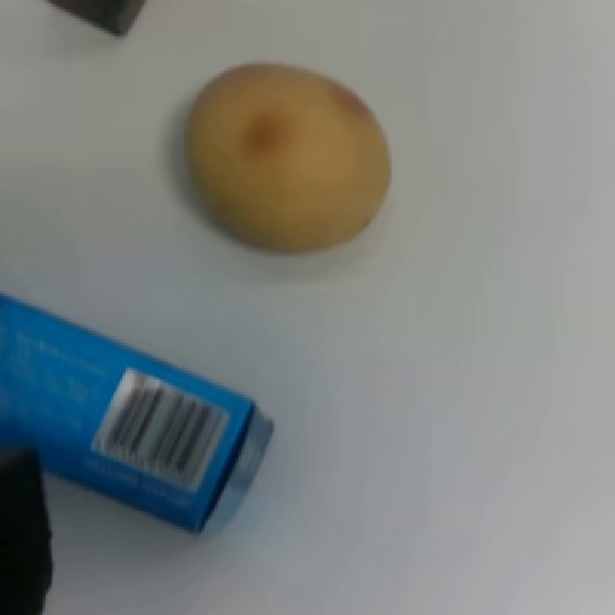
### to reach the potato do the jaws go right? Answer in JSON.
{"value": false}

### how far in front of the tool tip is the potato, along the approach
Measure in millimetres. Roughly is fine. Answer in JSON.
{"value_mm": 196}

